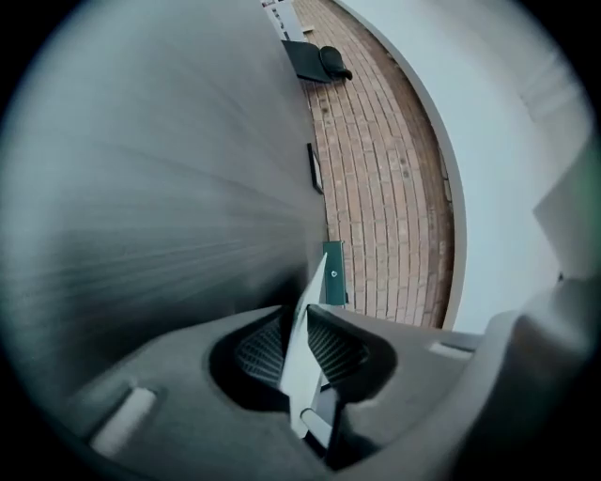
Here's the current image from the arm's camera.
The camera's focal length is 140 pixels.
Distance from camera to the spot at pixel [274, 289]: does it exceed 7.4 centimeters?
yes
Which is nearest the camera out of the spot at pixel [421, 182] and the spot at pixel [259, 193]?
spot at pixel [259, 193]
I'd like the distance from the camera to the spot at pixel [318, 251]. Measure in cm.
44.5
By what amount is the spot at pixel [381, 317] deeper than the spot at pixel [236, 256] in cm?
57.5
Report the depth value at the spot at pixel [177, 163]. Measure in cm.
6.1
